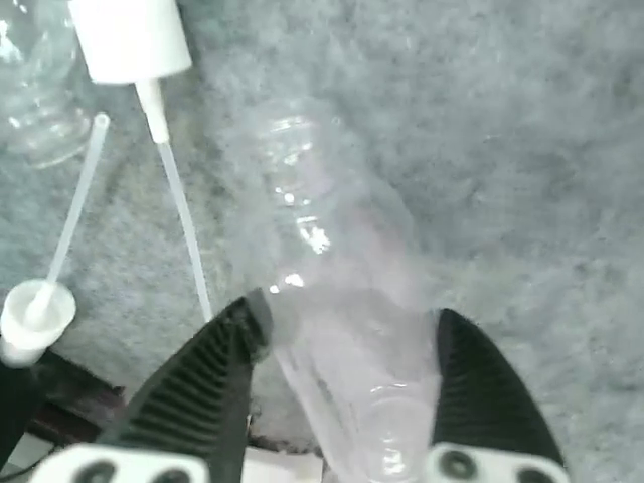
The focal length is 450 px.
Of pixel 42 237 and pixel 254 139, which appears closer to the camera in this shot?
pixel 254 139

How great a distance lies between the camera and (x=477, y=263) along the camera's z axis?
15.5 cm

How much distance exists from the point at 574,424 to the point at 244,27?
0.670 ft

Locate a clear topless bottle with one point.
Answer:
(332, 301)

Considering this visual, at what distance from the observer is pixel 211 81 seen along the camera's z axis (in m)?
0.126

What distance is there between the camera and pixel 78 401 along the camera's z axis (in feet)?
0.732

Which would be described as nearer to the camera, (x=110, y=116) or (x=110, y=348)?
(x=110, y=116)

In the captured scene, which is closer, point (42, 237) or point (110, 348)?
point (42, 237)

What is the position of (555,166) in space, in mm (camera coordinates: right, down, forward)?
(65, -22, 133)

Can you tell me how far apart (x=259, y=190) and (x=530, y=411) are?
9.6 centimetres

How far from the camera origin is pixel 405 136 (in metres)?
0.131

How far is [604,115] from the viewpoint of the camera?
124mm

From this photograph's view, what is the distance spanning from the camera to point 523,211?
5.60 inches

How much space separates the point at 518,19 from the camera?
11.2 centimetres

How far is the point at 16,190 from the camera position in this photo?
5.95 inches

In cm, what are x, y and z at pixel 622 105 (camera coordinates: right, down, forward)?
(7.8, -3.7, 12.2)

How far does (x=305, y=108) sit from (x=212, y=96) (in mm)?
26

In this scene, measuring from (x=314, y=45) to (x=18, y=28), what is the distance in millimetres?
80
